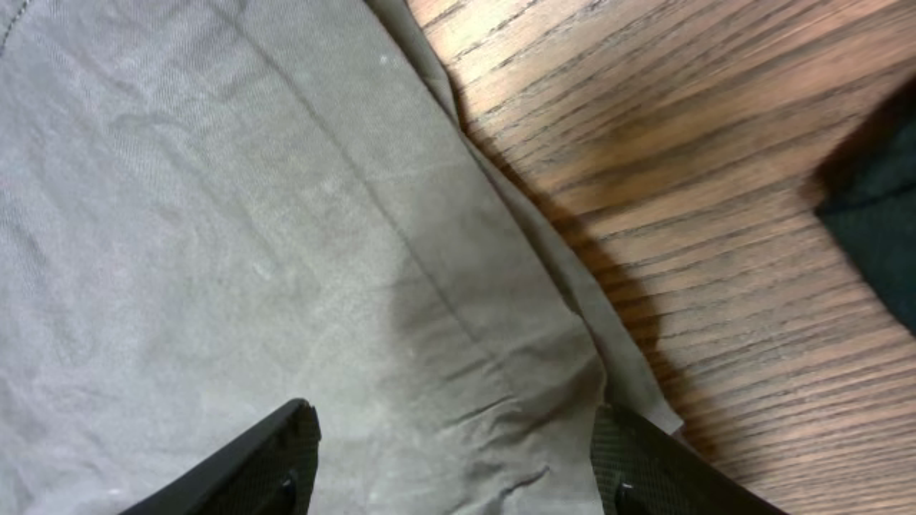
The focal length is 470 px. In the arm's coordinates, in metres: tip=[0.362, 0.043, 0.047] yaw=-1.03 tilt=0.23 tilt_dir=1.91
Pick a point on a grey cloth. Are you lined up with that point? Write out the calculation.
Grey cloth: at (275, 248)
Going straight down, the gripper lands at: (492, 307)
Gap right in the image: about -0.074 m
Gap up in the image: about 0.012 m
Image right, in the arm's axes = (cos(yaw), sin(yaw)) = (cos(-1.03), sin(-1.03)) = (0.515, -0.857)
Image up, in the arm's axes = (-sin(yaw), cos(yaw)) = (0.857, 0.515)
Move = gap right * image right + gap up * image up = -0.074 * (0.515, -0.857) + 0.012 * (0.857, 0.515) = (-0.028, 0.070) m
Goal = tip + move = (0.362, 0.043) + (-0.028, 0.070) = (0.334, 0.113) m
Length of the move = sqrt((-0.028)^2 + 0.070^2) = 0.075 m
Lined up (within 0.02 m)? 0.075 >= 0.02, so no
